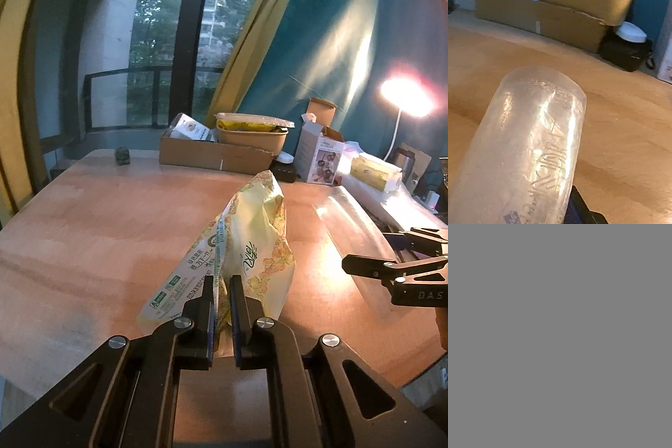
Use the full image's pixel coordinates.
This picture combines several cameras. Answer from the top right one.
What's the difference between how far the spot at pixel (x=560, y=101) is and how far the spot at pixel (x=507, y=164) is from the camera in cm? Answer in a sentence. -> Compared with the spot at pixel (x=507, y=164), the spot at pixel (x=560, y=101) is farther from the lens by 2.9 centimeters.
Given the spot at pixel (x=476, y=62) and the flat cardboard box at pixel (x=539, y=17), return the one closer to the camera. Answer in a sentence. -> For the spot at pixel (x=476, y=62) versus the flat cardboard box at pixel (x=539, y=17), closer to the camera is the spot at pixel (x=476, y=62).
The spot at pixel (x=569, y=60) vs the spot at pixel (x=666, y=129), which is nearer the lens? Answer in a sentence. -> Of the spot at pixel (x=666, y=129) and the spot at pixel (x=569, y=60), the one nearer the lens is the spot at pixel (x=666, y=129).
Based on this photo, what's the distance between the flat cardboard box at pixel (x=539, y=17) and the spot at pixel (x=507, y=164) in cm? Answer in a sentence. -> The 3D distance between the flat cardboard box at pixel (x=539, y=17) and the spot at pixel (x=507, y=164) comes to 33.9 centimeters.
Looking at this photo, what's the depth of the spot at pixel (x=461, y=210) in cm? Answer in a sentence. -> The spot at pixel (x=461, y=210) lies at roughly 8.1 centimeters from the camera.
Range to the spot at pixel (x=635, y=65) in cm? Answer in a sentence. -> The camera is separated from the spot at pixel (x=635, y=65) by 36.1 centimeters.
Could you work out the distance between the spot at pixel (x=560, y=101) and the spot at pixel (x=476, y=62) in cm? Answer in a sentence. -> A string stretched from the spot at pixel (x=560, y=101) to the spot at pixel (x=476, y=62) would measure 23.4 centimeters.
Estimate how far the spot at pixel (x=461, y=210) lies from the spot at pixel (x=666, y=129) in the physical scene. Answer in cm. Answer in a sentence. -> The vector from the spot at pixel (x=666, y=129) to the spot at pixel (x=461, y=210) has a length of 26.4 centimeters.
